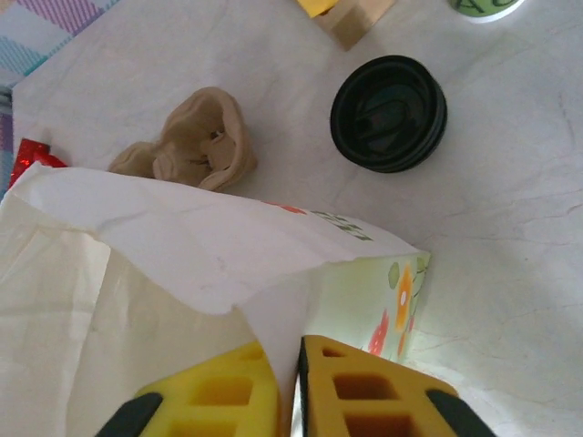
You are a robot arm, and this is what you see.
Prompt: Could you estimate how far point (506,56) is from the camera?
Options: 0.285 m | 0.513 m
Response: 0.285 m

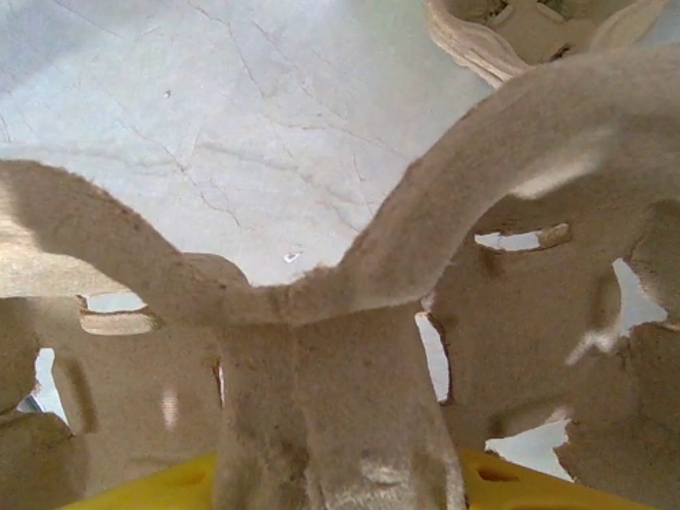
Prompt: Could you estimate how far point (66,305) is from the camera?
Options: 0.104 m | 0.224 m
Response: 0.104 m

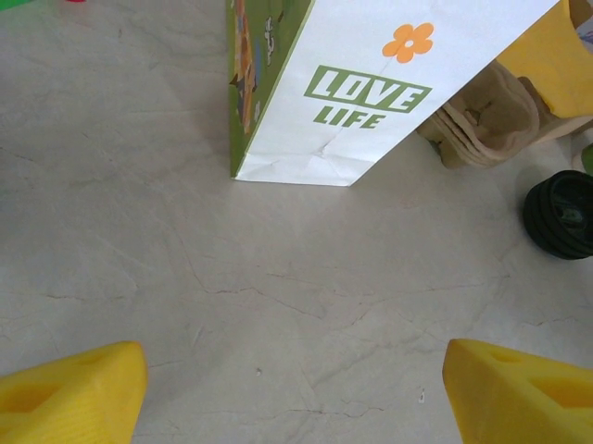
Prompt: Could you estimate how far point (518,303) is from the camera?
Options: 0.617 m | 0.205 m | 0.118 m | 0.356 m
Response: 0.356 m

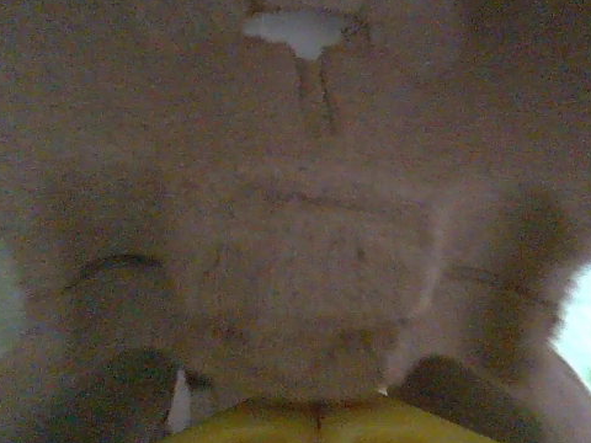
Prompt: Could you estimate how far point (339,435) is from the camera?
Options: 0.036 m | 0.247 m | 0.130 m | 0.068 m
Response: 0.068 m

